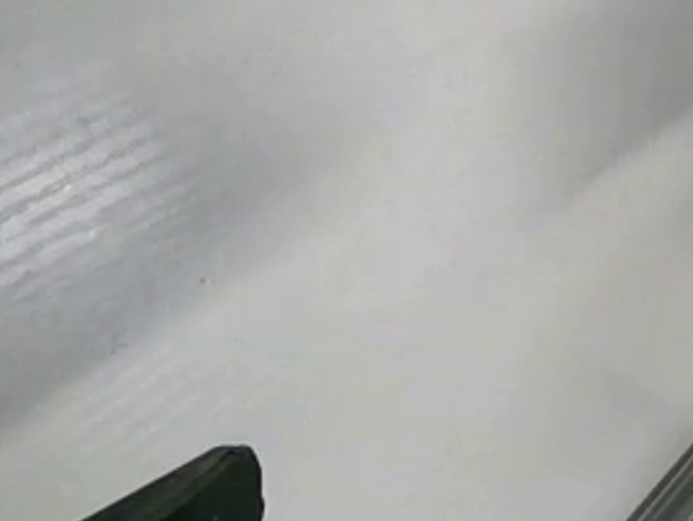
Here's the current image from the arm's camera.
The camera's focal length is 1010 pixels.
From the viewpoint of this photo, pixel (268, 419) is 26.3 centimetres away.
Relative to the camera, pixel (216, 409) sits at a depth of 24.8 centimetres.
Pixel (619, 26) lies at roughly 33.2 centimetres from the camera.
